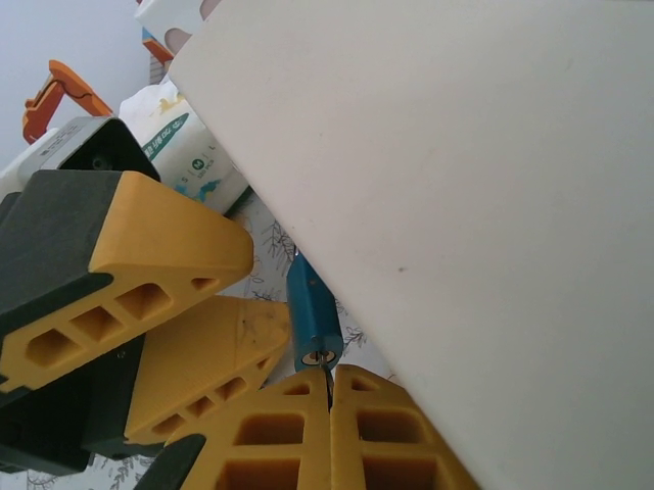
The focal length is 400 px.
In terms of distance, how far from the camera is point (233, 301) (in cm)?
15.1

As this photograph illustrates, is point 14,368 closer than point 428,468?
No

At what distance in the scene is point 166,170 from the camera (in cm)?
22.0

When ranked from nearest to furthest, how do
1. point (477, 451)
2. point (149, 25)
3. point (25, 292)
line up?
point (477, 451)
point (25, 292)
point (149, 25)

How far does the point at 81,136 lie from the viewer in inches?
5.95

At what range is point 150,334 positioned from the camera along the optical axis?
0.151 m

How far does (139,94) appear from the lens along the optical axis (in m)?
0.266

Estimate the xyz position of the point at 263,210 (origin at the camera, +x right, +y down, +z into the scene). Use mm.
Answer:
(-37, -19, 233)

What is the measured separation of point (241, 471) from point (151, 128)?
0.221m

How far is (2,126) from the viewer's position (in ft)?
1.673

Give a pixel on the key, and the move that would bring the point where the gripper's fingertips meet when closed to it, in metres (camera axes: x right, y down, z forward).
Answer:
(325,368), offset (-0.001, -0.006, -0.001)

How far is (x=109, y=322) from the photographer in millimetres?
101

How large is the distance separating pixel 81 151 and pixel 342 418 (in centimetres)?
13.5

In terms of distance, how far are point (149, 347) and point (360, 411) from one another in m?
0.104

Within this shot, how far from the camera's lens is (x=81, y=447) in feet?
0.436

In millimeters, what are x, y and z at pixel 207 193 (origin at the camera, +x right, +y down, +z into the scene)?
(-69, -29, 231)

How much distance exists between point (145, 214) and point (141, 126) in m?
0.173

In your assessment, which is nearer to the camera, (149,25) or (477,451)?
(477,451)
